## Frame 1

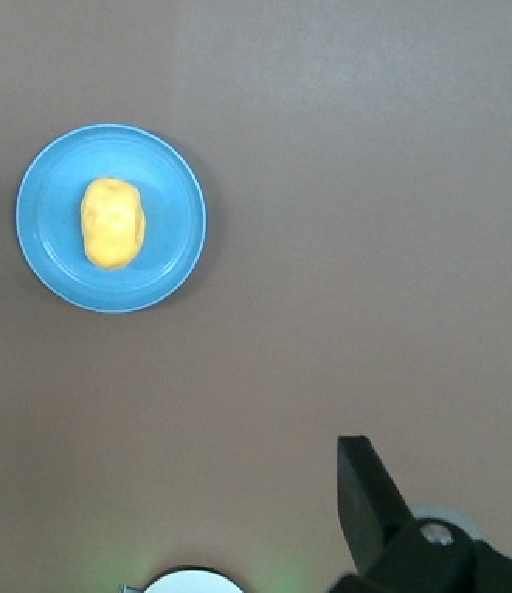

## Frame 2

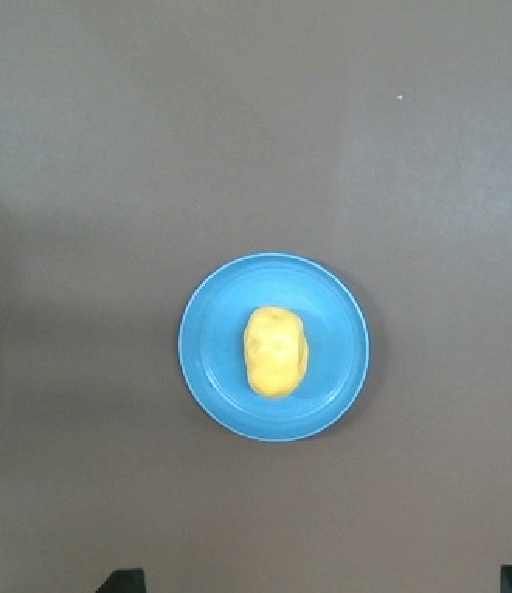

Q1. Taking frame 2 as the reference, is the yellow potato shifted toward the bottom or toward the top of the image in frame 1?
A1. Toward the top.

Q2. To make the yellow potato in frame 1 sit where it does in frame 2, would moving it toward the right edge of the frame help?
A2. Yes.

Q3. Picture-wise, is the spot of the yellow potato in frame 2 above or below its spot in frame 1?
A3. Below.

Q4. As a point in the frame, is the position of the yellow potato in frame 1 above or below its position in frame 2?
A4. Above.

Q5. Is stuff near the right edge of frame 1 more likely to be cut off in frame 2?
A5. Yes.

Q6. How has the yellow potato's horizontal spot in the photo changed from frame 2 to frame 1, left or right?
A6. Left.

